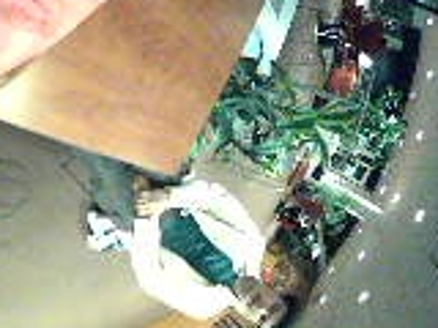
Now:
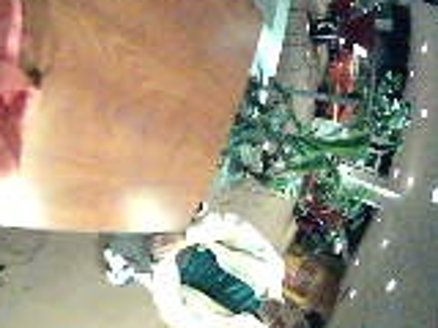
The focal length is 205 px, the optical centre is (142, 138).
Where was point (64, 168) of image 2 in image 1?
[67, 70]
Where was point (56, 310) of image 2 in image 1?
[33, 270]
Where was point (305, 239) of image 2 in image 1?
[284, 238]
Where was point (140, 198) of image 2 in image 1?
[132, 123]
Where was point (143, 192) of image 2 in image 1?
[136, 119]
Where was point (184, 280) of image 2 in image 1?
[164, 242]
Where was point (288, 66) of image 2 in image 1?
[291, 59]
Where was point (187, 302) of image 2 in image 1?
[165, 266]
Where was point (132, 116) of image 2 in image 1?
[136, 37]
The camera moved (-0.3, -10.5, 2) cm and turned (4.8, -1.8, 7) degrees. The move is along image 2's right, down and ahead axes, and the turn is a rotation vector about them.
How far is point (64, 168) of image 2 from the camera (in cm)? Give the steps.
Same point in image 1: (67, 70)
Lens distortion: too large to triangulate
Depth by eye: about 27.8 cm
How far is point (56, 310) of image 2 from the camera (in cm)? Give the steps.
Same point in image 1: (33, 270)
Lens distortion: too large to triangulate
Depth by eye: about 123.3 cm
